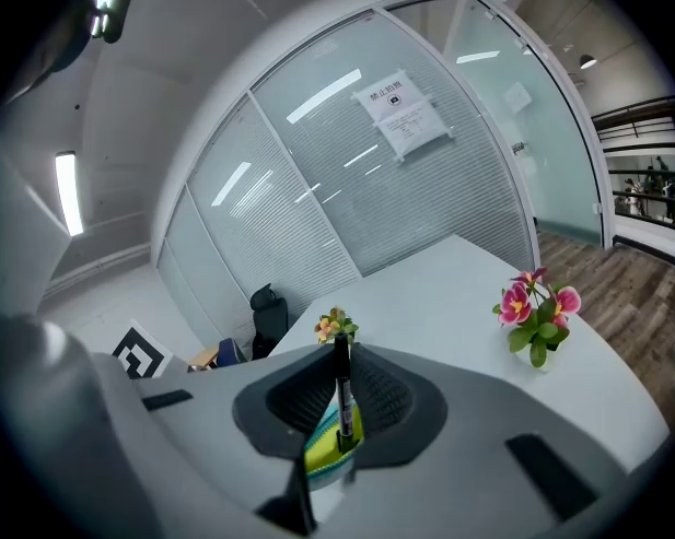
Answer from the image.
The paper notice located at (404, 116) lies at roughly 63 cm from the camera.
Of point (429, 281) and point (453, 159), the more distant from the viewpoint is point (453, 159).
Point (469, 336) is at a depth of 27 cm.
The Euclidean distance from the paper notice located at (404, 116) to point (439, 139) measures 22 cm.
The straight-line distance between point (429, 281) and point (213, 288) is 201 cm.
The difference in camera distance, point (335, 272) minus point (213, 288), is -52 cm.
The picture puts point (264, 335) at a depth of 116 cm.
